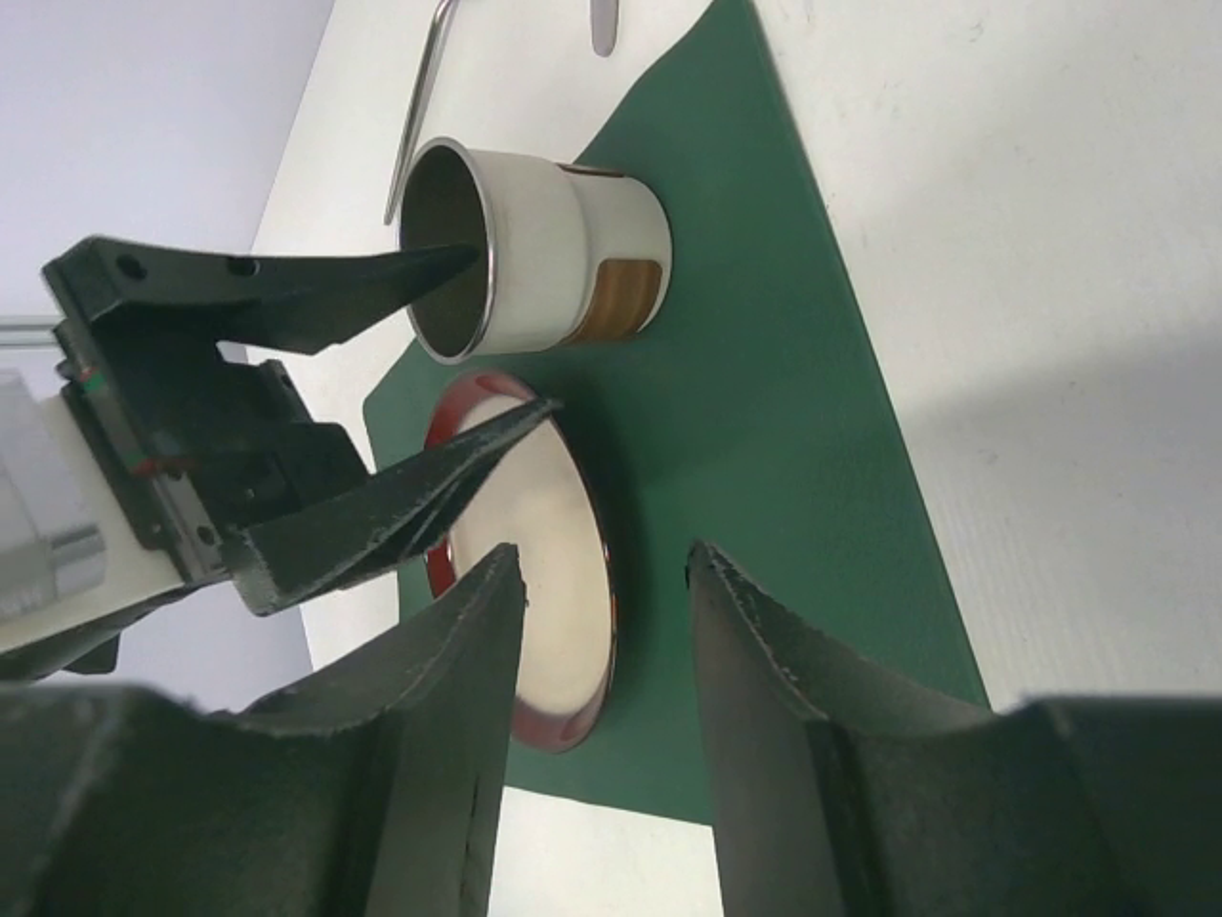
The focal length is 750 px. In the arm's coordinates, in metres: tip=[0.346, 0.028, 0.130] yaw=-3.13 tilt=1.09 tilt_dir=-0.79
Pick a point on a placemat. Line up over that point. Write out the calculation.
Placemat: pixel (739, 428)
Going straight down, the gripper lands at: (927, 482)
Error right in the image ≈ -0.075 m
Error up in the image ≈ 0.008 m
Image right, in the arm's axes = (cos(yaw), sin(yaw)) = (cos(-3.13), sin(-3.13)) = (-1.000, -0.012)
Image up, in the arm's axes = (-sin(yaw), cos(yaw)) = (0.012, -1.000)
Move = error right × image right + error up × image up = -0.075 × (-1.000, -0.012) + 0.008 × (0.012, -1.000) = (0.075, -0.007) m
New position = tip + move = (0.346, 0.028) + (0.075, -0.007) = (0.421, 0.021) m
Distance to move = √(0.075² + (-0.007)²) = 0.075 m
Lined up before moving (within 0.02 m)? 0.075 ≥ 0.02, so no
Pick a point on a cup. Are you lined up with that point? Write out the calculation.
Cup: pixel (569, 239)
Going straight down, the gripper lands at: (927, 482)
Error right in the image ≈ -0.104 m
Error up in the image ≈ 0.075 m
Image right, in the arm's axes = (cos(yaw), sin(yaw)) = (cos(-3.13), sin(-3.13)) = (-1.000, -0.012)
Image up, in the arm's axes = (-sin(yaw), cos(yaw)) = (0.012, -1.000)
Move = error right × image right + error up × image up = -0.104 × (-1.000, -0.012) + 0.075 × (0.012, -1.000) = (0.105, -0.074) m
New position = tip + move = (0.346, 0.028) + (0.105, -0.074) = (0.451, -0.046) m
Distance to move = √(0.105² + (-0.074)²) = 0.128 m
Lined up (within 0.02 m)? 0.128 ≥ 0.02, so no
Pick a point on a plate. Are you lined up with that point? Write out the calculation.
Plate: pixel (531, 505)
Going straight down, the gripper lands at: (927, 482)
Error right in the image ≈ -0.210 m
Error up in the image ≈ -0.045 m
Image right, in the arm's axes = (cos(yaw), sin(yaw)) = (cos(-3.13), sin(-3.13)) = (-1.000, -0.012)
Image up, in the arm's axes = (-sin(yaw), cos(yaw)) = (0.012, -1.000)
Move = error right × image right + error up × image up = -0.210 × (-1.000, -0.012) + (-0.045) × (0.012, -1.000) = (0.209, 0.048) m
New position = tip + move = (0.346, 0.028) + (0.209, 0.048) = (0.555, 0.076) m
Distance to move = √(0.209² + 0.048²) = 0.214 m
Lined up (within 0.02 m)? 0.214 ≥ 0.02, so no
